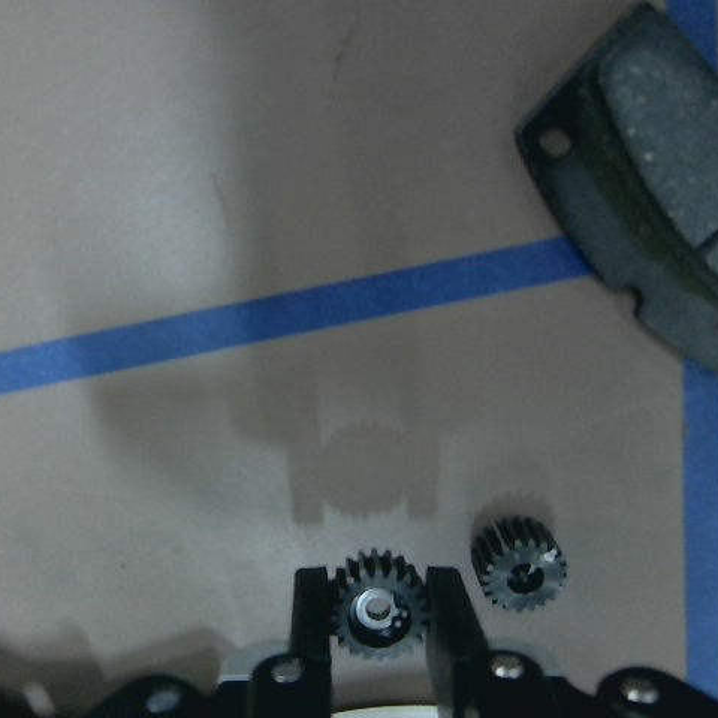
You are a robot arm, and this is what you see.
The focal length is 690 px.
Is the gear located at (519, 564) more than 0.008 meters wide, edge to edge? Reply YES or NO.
YES

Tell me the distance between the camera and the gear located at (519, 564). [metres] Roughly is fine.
0.17 meters

